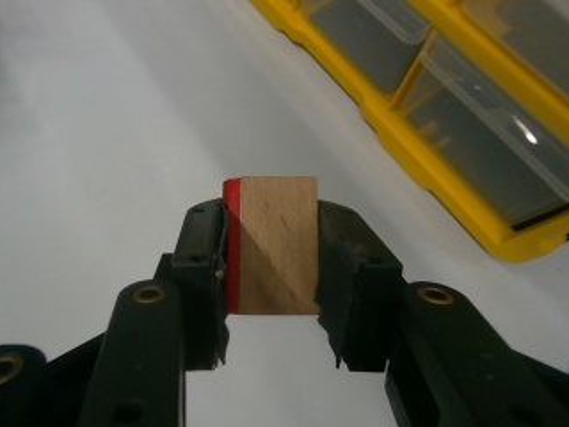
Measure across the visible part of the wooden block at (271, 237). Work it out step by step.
Real span ~ 3.4 cm
Opposite edges: (271, 177), (271, 314)
Apparent span = 314 - 177 = 137 px
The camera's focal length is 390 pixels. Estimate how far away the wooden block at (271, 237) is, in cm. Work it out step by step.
Depth = focal length * real span / apparent span = 390 * 3.4 / 137 = 9.7 cm
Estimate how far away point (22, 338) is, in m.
0.277
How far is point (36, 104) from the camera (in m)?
0.341
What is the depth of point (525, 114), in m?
0.200
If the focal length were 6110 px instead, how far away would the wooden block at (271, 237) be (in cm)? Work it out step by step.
Depth = focal length * real span / apparent span = 6110 * 3.4 / 137 = 151.6 cm
